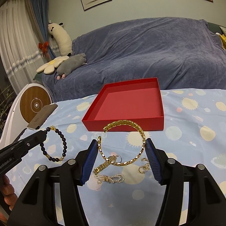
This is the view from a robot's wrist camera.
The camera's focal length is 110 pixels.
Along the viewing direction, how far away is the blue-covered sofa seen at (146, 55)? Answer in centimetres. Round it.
87 cm.

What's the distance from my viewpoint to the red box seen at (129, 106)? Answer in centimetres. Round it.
39 cm.

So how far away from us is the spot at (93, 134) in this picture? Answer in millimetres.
333 mm.

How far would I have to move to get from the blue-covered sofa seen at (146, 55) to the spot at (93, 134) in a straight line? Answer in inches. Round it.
35 in.

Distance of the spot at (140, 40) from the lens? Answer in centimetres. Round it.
96 cm.

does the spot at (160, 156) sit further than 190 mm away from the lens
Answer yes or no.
No.

